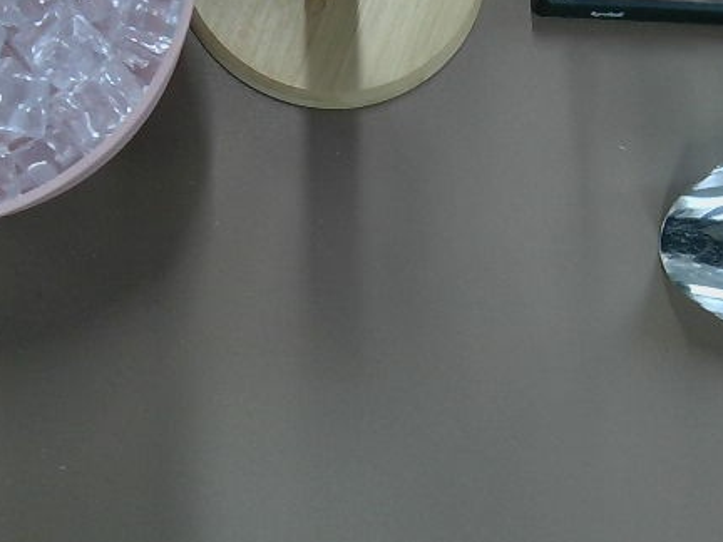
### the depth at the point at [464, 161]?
The camera is 36.9 cm from the point at [464, 161].

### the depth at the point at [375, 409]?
The camera is 35.9 cm from the point at [375, 409].

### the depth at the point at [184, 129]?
The camera is 35.3 cm from the point at [184, 129].

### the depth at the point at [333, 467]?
The camera is 35.5 cm from the point at [333, 467].

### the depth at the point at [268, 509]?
The camera is 35.1 cm from the point at [268, 509].

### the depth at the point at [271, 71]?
The camera is 34.9 cm from the point at [271, 71].

